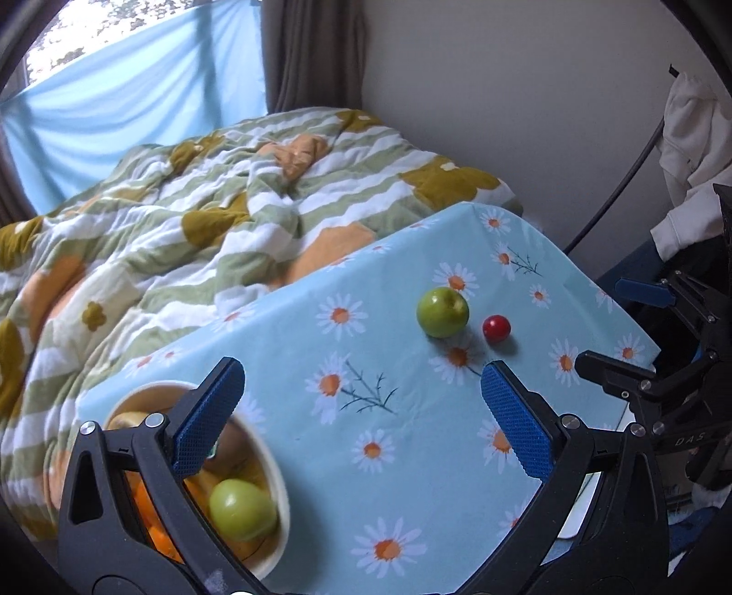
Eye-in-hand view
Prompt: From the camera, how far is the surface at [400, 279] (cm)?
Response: 32.9

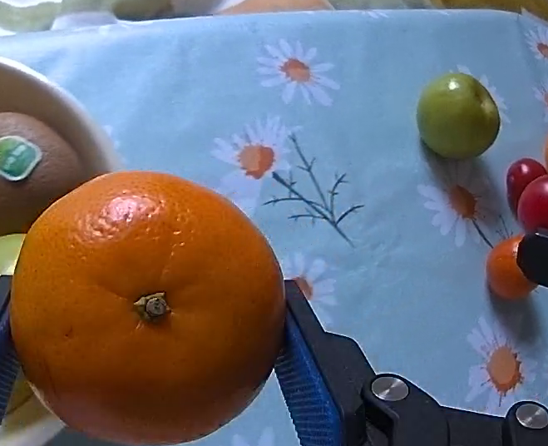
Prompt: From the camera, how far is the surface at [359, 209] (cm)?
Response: 27.5

